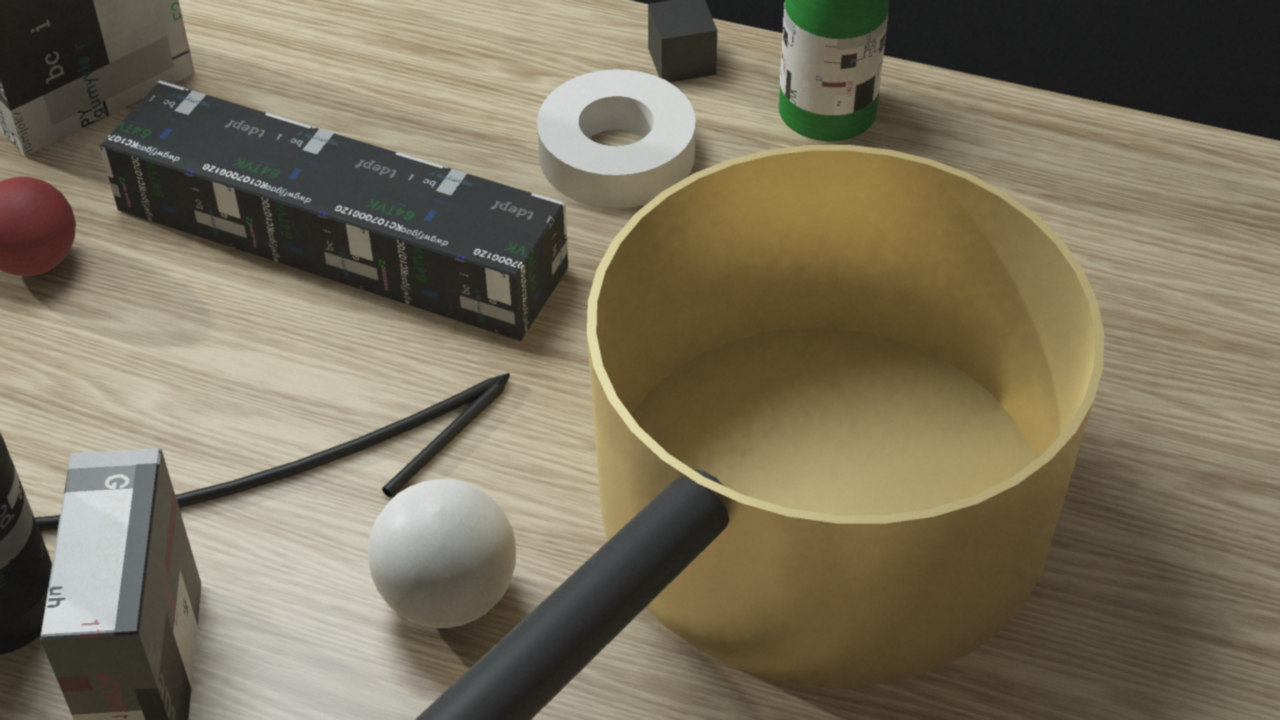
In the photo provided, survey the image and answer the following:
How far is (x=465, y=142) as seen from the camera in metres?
0.847

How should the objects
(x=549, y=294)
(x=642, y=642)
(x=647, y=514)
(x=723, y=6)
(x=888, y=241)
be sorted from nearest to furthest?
(x=647, y=514) < (x=642, y=642) < (x=888, y=241) < (x=549, y=294) < (x=723, y=6)

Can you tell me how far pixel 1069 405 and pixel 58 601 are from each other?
0.339m

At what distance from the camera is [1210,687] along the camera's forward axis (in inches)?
26.09

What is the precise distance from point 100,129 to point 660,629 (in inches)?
14.02

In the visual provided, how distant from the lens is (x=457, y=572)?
2.122 feet

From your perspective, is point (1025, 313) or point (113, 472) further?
point (1025, 313)

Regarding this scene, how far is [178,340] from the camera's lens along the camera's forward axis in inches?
30.36

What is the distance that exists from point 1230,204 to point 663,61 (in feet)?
0.818

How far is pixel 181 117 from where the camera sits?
2.633 feet

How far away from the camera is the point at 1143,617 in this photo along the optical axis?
68.2 cm

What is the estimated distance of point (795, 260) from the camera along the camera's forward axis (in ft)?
2.430

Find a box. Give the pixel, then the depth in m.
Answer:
[122,591], 0.598 m

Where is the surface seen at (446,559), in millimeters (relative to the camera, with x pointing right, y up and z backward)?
(-64, -66, -645)

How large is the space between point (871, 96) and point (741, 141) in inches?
2.31

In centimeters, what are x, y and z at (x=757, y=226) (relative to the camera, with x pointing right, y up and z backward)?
(4.3, 4.9, -72.4)

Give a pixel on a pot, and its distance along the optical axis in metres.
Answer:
(818, 401), 0.743 metres

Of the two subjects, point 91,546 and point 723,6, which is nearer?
point 91,546

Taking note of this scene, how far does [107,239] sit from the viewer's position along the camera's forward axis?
2.654ft
